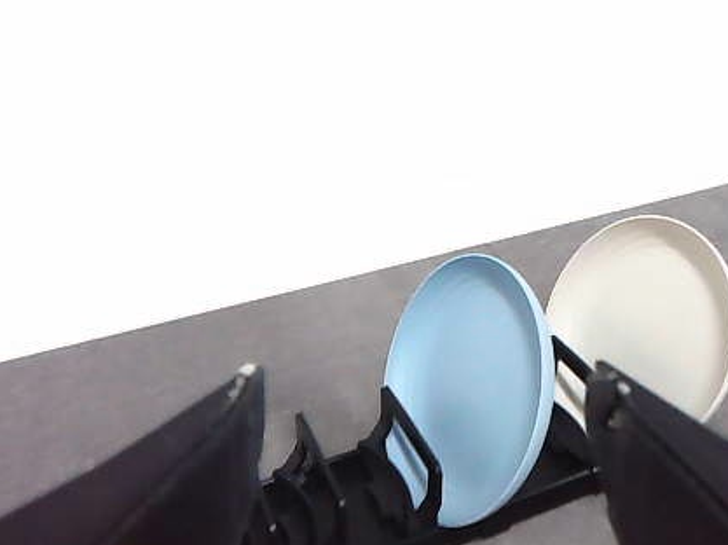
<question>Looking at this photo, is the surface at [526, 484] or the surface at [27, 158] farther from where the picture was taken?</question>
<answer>The surface at [27, 158], I'd say.</answer>
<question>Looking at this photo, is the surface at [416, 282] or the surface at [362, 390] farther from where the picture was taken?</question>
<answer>The surface at [416, 282], I'd say.</answer>
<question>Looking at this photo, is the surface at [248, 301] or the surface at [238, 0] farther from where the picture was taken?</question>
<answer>The surface at [248, 301], I'd say.</answer>
